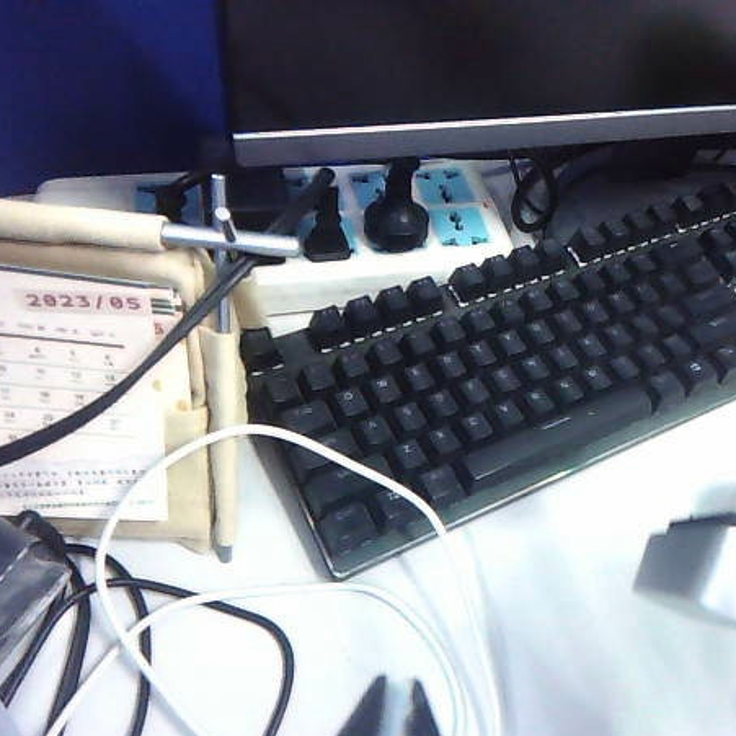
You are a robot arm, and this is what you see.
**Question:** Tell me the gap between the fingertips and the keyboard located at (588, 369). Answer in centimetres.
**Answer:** 32.4 centimeters

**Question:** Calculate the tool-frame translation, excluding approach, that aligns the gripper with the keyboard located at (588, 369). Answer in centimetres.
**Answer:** 7.2 centimeters right, then 10.6 centimeters down

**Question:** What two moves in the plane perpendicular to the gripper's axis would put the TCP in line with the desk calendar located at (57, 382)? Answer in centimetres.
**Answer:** 15.4 centimeters left, then 5.9 centimeters down

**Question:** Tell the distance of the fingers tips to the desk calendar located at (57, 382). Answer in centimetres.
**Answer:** 25.3 centimeters

